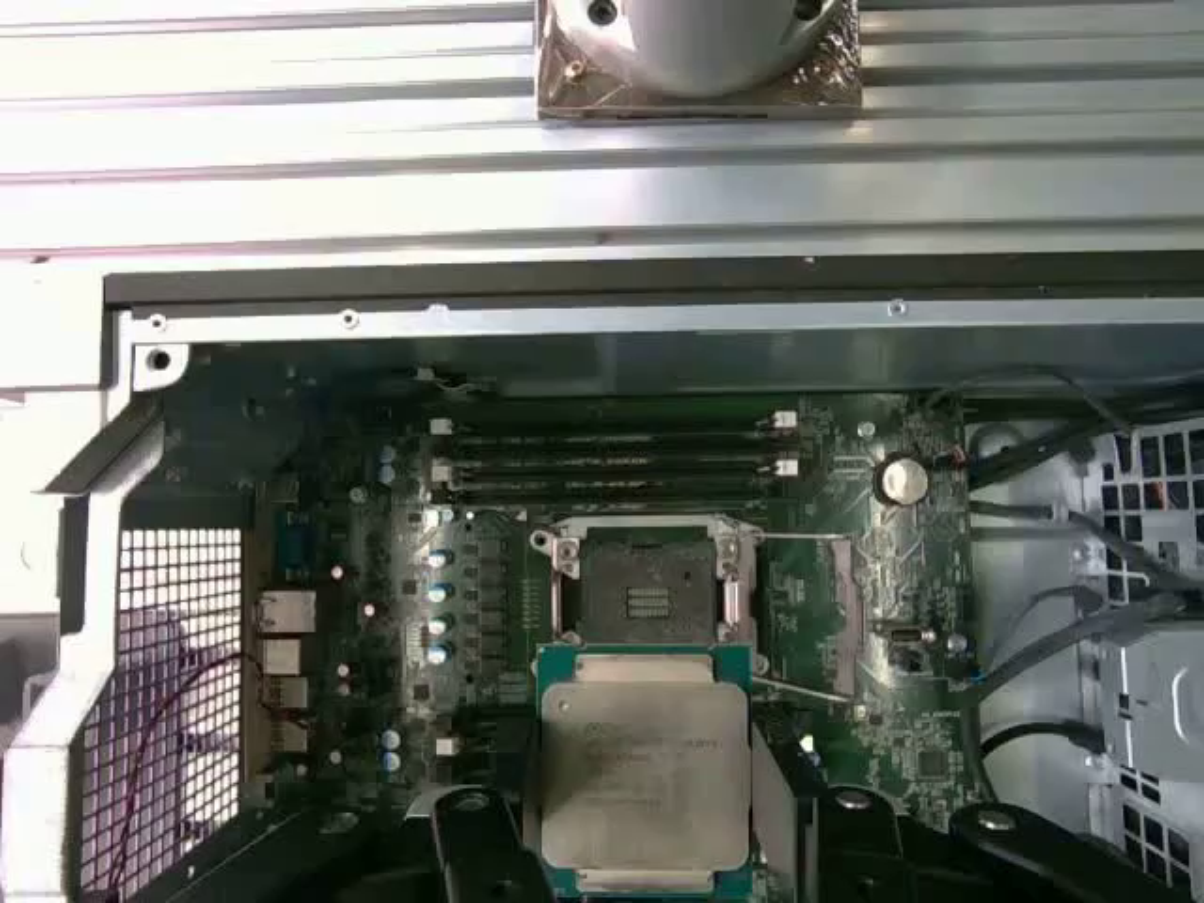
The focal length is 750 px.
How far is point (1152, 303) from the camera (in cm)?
18.4
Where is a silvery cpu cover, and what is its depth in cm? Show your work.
Location: (616, 57)
Edges: (538, 59), (858, 59)
Span in the image = 858 − 538 = 320 px
Actual span ≈ 15.5 cm
Depth = focal length × actual span ÷ span in the image = 750 × 15.5 ÷ 320 = 36.3 cm
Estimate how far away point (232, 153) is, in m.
0.37
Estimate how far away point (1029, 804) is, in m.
0.33
